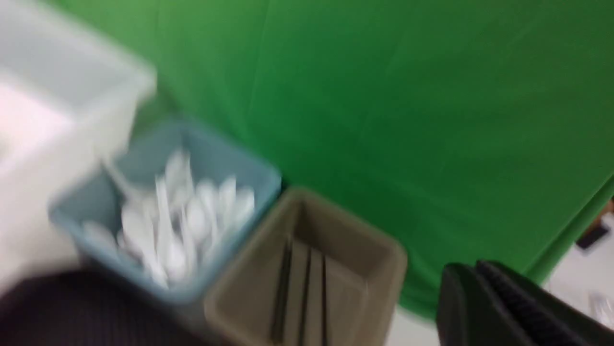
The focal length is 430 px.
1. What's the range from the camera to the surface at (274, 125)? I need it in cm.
69.5cm
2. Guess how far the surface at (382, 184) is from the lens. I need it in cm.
67.5cm
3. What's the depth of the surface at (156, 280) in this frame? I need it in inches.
21.6in
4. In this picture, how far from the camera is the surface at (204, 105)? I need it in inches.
28.6in
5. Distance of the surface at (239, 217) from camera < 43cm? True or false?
False
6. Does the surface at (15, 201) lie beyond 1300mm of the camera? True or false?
False
